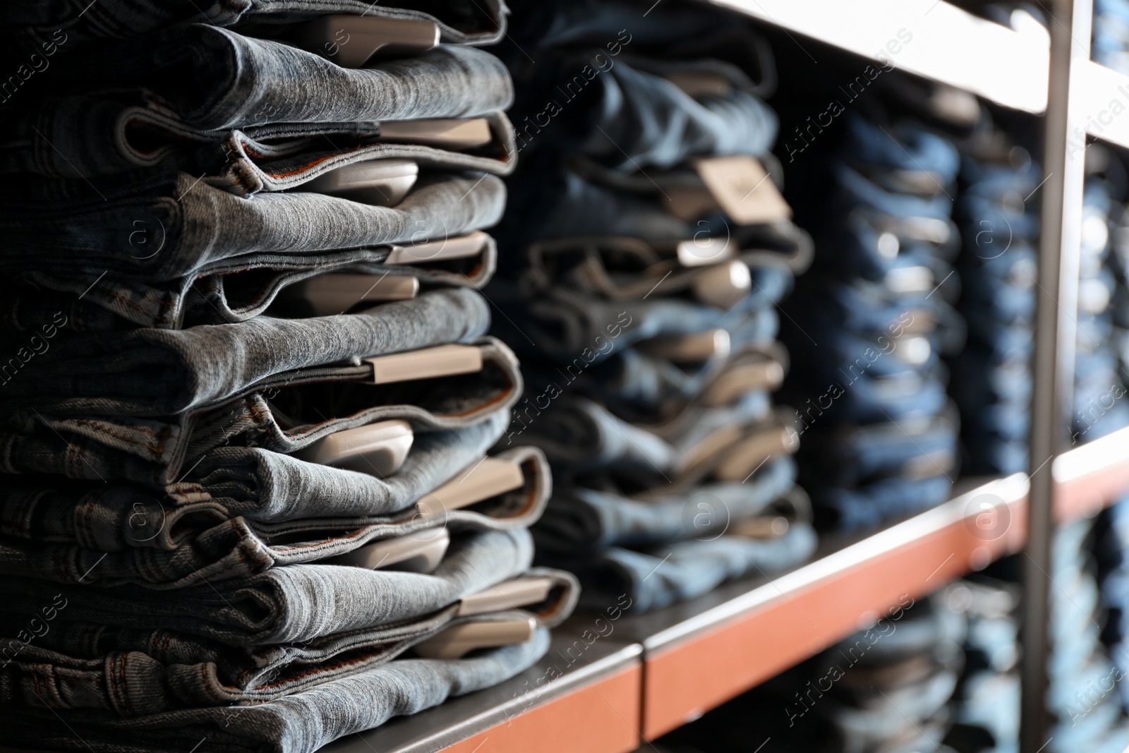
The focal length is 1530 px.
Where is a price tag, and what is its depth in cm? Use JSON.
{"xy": [743, 190], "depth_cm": 110.6}
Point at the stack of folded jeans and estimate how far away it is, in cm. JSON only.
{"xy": [878, 329], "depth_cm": 127.4}
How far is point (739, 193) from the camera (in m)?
1.10
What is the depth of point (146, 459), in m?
0.79
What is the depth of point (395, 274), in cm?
87.1
